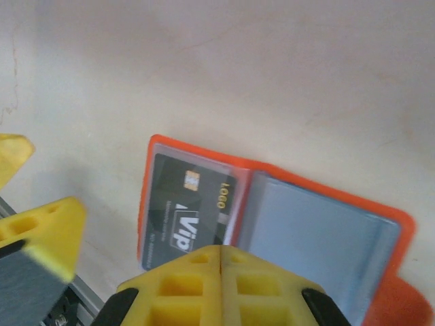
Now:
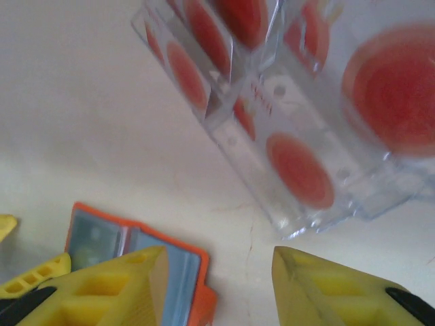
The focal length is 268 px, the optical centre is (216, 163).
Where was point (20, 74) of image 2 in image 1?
out of view
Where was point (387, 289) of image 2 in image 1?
on the gripper
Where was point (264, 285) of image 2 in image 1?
out of view
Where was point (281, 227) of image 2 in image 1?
out of view
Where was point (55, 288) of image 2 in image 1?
on the gripper
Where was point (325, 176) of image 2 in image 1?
out of view
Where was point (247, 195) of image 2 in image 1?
out of view
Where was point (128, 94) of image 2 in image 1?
out of view
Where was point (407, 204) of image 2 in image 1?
out of view
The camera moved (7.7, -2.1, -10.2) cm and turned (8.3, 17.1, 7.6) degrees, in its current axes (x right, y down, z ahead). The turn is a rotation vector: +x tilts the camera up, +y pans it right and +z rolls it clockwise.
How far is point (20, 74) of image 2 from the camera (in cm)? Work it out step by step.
Match in image 1: out of view, so can't triangulate
Estimated depth ≈ 27.6 cm
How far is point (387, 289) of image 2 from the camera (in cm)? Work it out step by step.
Match in image 1: it moves with the camera, so can't triangulate
Estimated depth ≈ 6.3 cm
